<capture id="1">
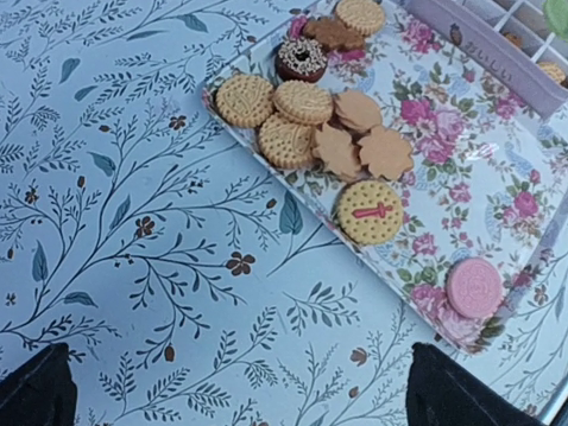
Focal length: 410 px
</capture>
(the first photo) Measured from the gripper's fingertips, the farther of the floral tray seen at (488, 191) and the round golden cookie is the floral tray.
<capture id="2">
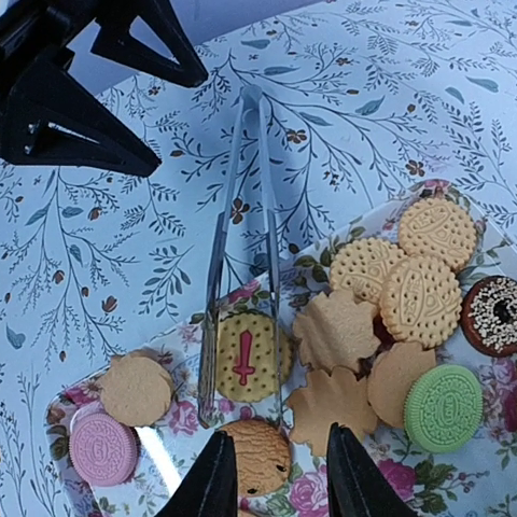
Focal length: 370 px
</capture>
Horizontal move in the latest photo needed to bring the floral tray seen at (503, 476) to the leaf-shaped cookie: left.
